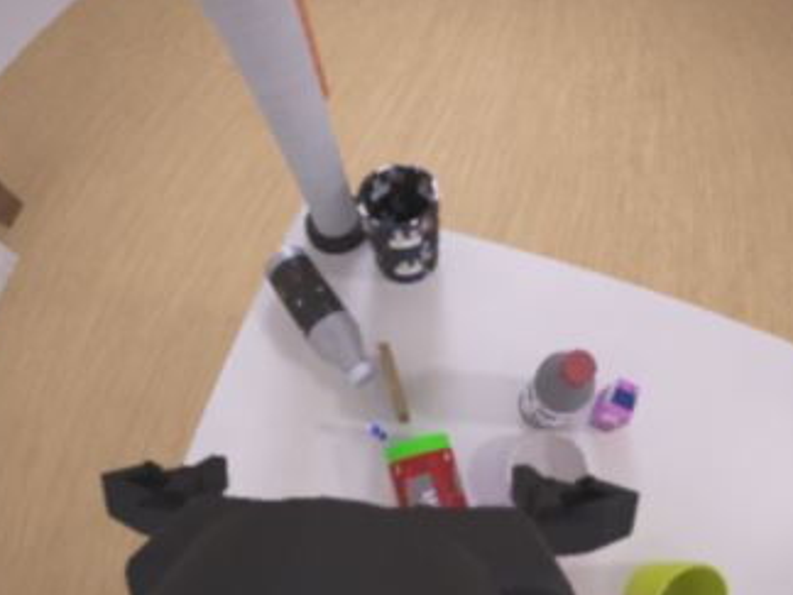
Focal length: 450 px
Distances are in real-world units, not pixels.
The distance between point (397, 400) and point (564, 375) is 171 millimeters.
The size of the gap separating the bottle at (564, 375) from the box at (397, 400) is 122 millimeters.
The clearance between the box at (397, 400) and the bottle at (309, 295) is 9 millimeters.
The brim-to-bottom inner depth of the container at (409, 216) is 124 millimeters.
